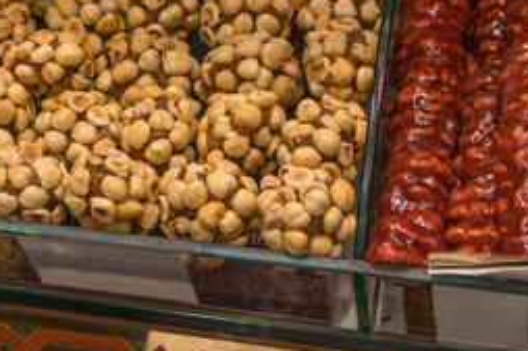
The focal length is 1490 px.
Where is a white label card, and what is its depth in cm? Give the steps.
Position in the image: (111, 268)
Opposite edges: (21, 248), (192, 283)
Apparent size = √((192 - 21)² + (283 - 248)²) = 175 px
Actual size ≈ 8.5 cm
Distance from the camera = focal length · actual size / apparent size = 1490 · 8.5 / 175 = 72.4 cm
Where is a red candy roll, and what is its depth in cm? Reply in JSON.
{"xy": [433, 61], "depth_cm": 77.4}
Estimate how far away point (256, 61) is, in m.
0.799
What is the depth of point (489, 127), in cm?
74.5
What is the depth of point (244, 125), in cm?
75.9
